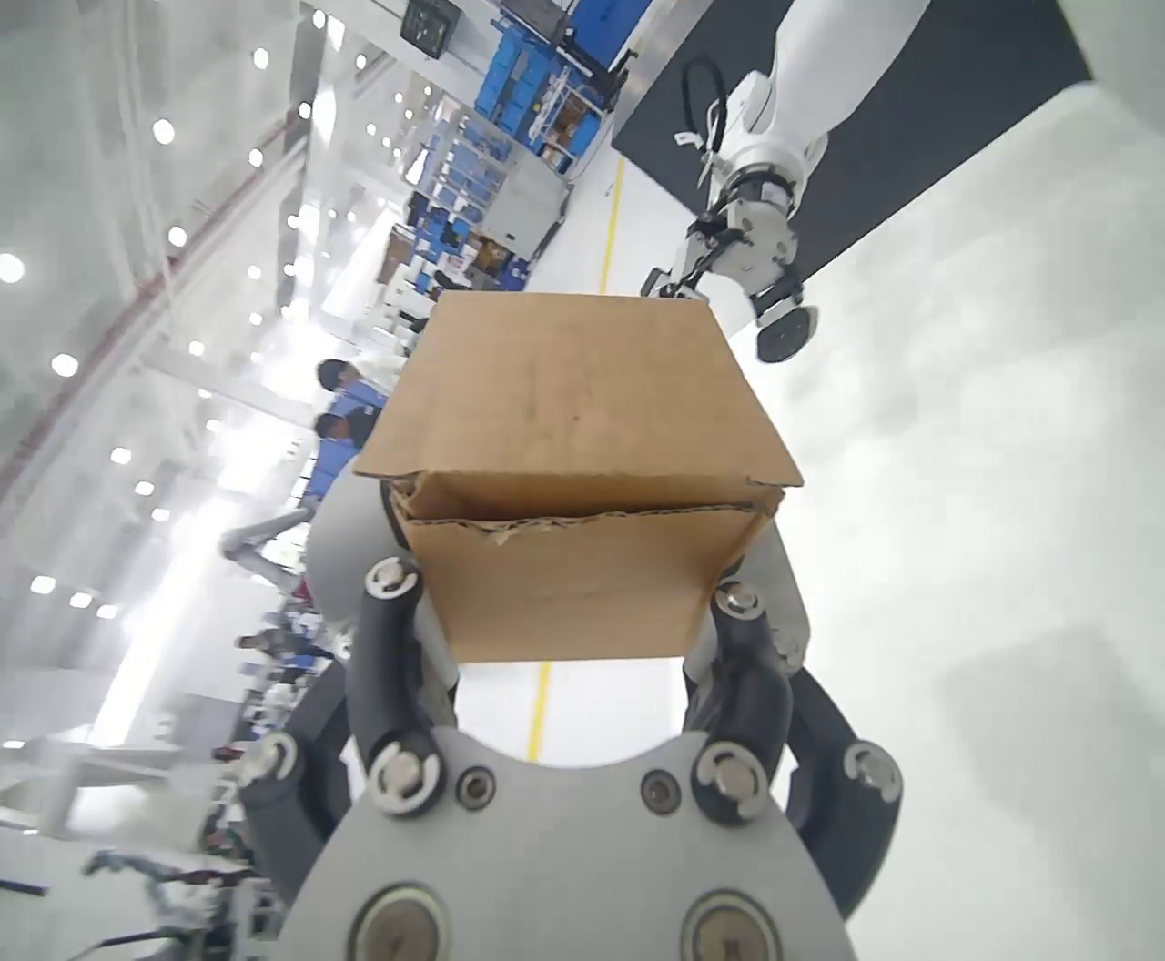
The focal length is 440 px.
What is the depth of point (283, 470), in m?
7.585
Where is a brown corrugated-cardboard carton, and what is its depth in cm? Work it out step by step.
Position in the image: (576, 461)
Edges: (379, 477), (799, 477)
Size in pixels = 799 − 379 = 420 px
Physical size ≈ 7.5 cm
Depth = focal length × physical size ÷ size in pixels = 440 × 7.5 ÷ 420 = 7.9 cm
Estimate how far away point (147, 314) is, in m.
5.646
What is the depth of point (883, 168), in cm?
75.0
